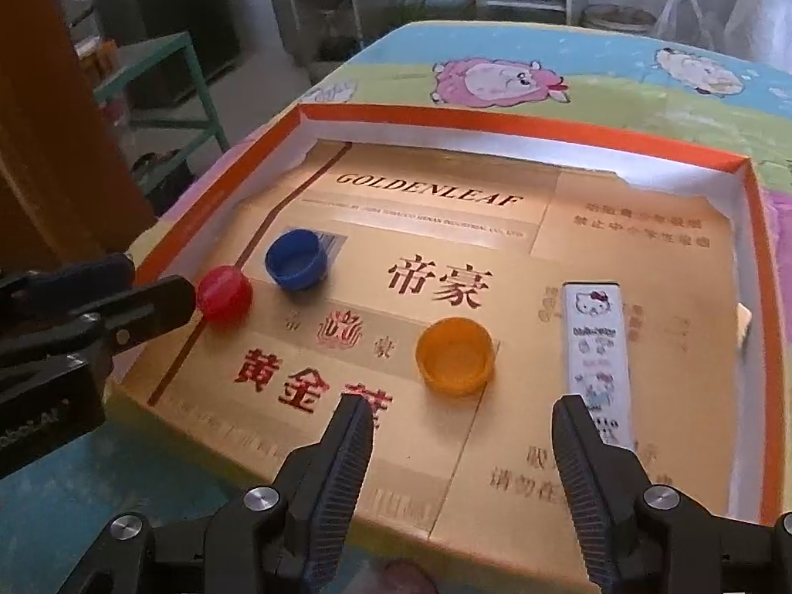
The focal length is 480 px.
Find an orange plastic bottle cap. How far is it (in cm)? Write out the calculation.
Location: (455, 354)
Edges: (455, 317), (455, 396)
Span in pixels = 396 − 317 = 79 px
Actual span ≈ 3.2 cm
Depth = focal length × actual span ÷ span in pixels = 480 × 3.2 ÷ 79 = 19.4 cm
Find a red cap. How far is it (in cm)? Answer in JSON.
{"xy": [224, 292], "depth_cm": 21.4}
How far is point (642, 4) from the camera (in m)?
1.587
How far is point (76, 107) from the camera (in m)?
0.210
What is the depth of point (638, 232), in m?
0.234
